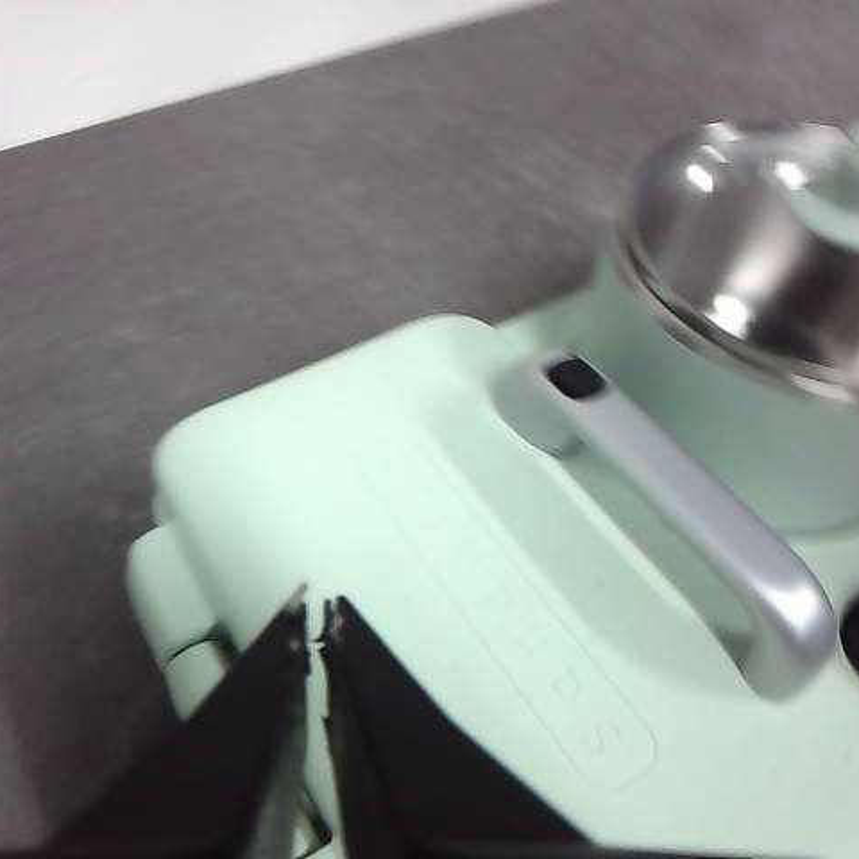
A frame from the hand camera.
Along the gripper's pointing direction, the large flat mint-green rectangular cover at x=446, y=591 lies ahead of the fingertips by 130 millimetres.
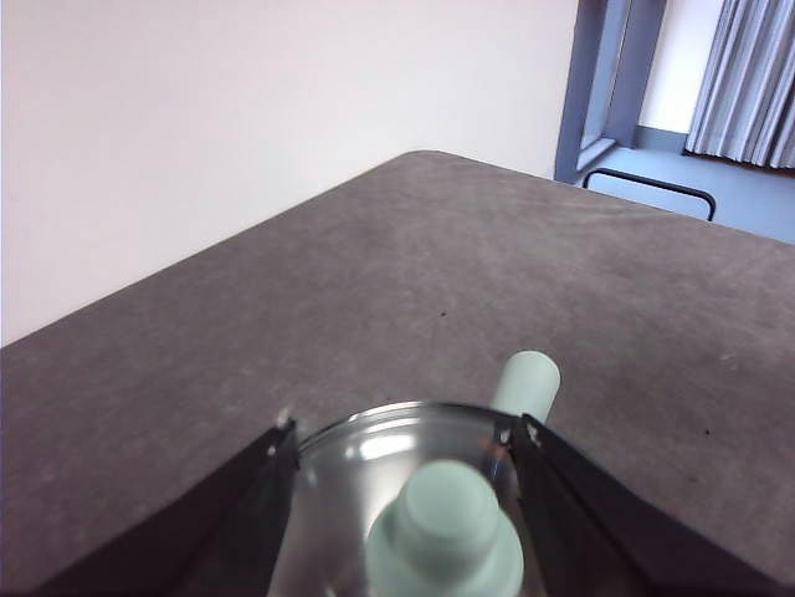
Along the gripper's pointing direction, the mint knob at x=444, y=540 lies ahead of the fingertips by 11 millimetres.
